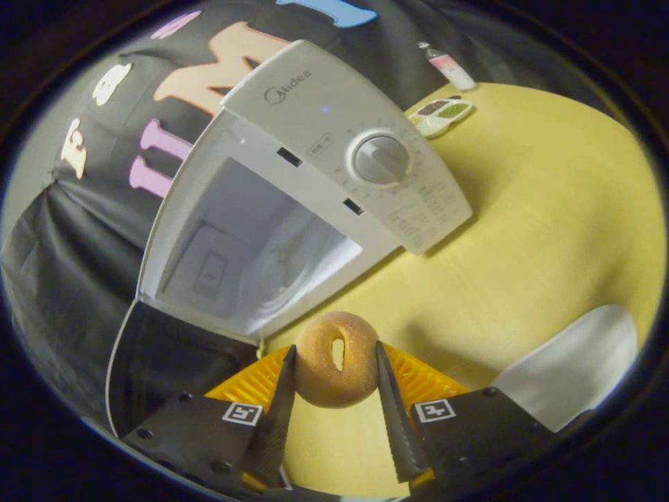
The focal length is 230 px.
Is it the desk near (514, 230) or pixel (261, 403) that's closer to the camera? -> Pixel (261, 403)
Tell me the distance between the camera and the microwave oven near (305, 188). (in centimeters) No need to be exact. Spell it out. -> Twenty centimetres
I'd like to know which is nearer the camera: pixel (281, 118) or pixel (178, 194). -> Pixel (281, 118)
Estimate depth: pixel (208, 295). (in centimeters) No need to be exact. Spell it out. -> Thirty-one centimetres
